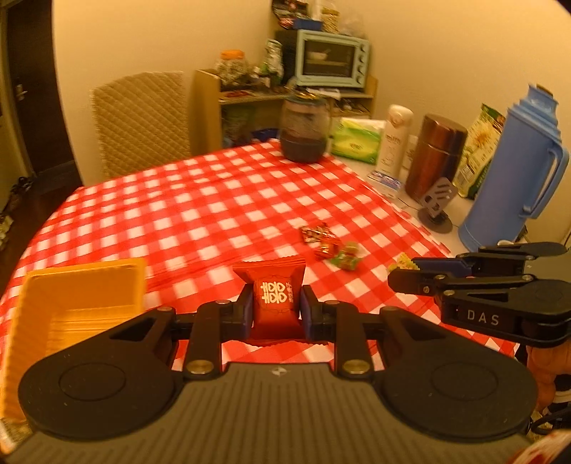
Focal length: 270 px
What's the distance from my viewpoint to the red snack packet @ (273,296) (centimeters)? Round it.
14cm
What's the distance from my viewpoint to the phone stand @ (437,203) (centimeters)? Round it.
47cm
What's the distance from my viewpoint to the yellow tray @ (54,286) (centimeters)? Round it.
27cm
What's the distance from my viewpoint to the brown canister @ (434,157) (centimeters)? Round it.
49cm
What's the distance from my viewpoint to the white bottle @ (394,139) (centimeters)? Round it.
57cm
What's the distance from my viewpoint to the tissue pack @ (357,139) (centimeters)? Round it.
69cm
